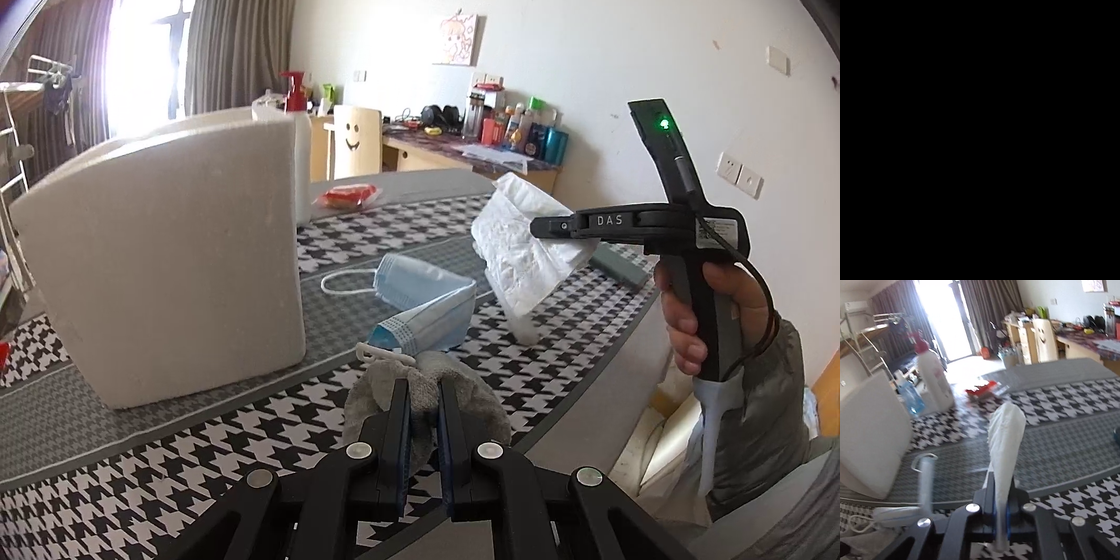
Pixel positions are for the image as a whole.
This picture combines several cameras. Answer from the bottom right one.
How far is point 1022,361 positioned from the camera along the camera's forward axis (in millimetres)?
2351

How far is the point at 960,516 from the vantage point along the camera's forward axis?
69 millimetres

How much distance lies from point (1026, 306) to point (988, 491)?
359.8 cm

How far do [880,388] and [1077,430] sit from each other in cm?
34.0

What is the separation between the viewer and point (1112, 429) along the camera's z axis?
0.623ft

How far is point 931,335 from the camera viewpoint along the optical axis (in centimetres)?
320.4

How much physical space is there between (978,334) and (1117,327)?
3091 millimetres

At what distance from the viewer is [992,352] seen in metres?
3.250

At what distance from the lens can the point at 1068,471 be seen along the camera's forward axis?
0.168 metres

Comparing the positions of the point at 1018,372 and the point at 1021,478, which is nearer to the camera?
the point at 1021,478

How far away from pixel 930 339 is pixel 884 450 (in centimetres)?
370.6

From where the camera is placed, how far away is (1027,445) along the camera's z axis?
0.223 metres

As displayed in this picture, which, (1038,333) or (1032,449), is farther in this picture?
(1038,333)

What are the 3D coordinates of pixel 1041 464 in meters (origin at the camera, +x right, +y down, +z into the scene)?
(0.080, 0.057, 0.191)

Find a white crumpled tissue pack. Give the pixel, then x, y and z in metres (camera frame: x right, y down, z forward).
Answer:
(1006, 435), at (0.019, 0.011, 0.113)

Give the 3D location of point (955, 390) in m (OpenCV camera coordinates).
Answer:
(-0.073, -0.087, 0.456)

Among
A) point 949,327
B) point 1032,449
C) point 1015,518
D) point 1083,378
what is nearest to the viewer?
point 1015,518

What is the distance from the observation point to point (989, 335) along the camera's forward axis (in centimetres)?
288.5
